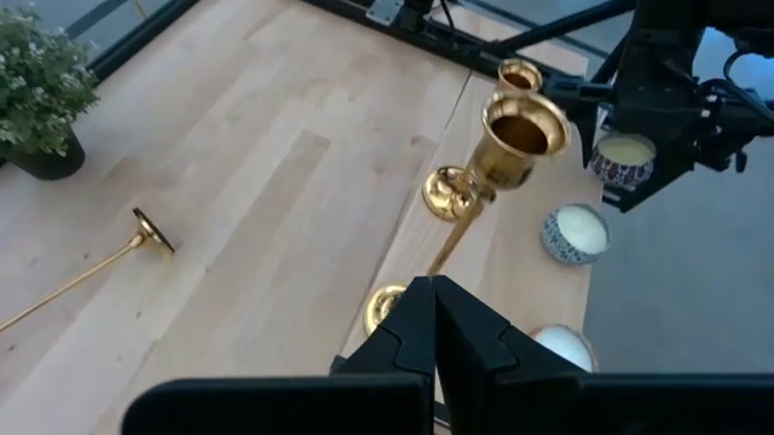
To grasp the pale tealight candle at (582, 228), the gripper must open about 0.059 metres.
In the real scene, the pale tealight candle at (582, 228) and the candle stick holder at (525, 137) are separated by 0.292 metres, point to point.
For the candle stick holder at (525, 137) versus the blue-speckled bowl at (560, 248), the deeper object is the blue-speckled bowl.
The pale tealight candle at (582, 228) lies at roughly 0.393 metres from the camera.
